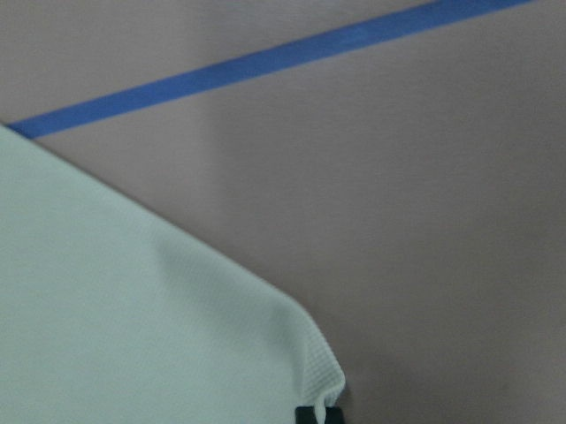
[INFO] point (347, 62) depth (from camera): 19.3 cm
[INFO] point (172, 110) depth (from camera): 21.3 cm
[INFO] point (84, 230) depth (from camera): 22.7 cm
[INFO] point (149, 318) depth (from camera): 22.0 cm
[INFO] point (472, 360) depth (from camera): 18.8 cm
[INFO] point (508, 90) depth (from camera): 18.0 cm
